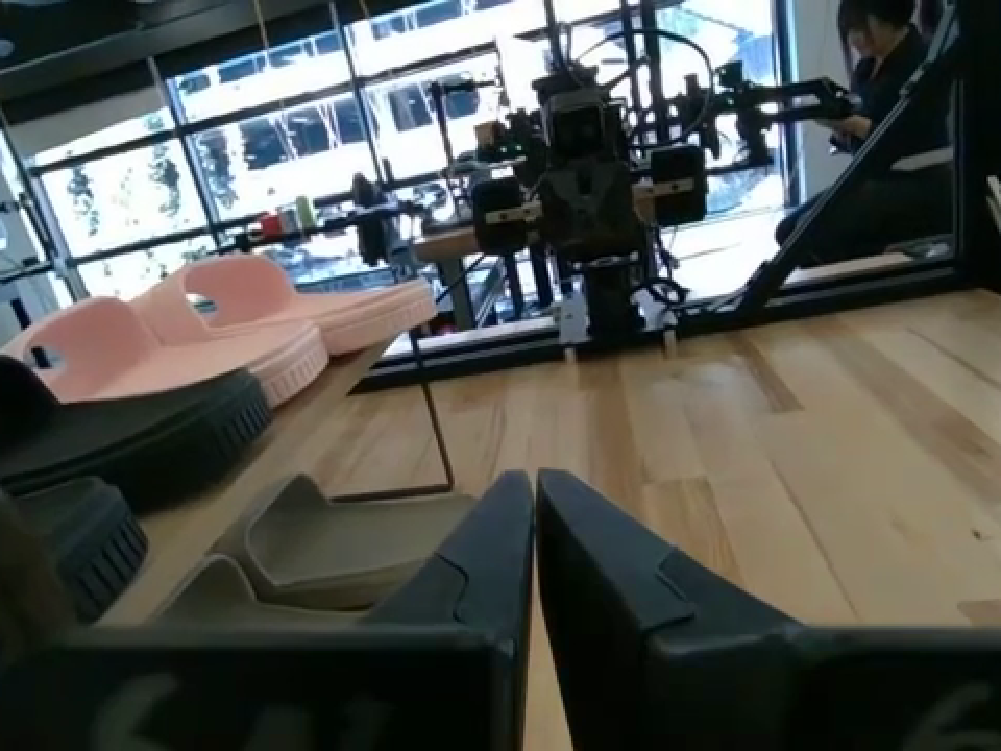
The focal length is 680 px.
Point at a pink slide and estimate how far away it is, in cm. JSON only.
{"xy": [119, 364], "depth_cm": 38.4}
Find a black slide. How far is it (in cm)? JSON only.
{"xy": [161, 441], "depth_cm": 24.2}
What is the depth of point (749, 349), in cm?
66.7
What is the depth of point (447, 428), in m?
0.654
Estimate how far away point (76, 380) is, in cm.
34.9
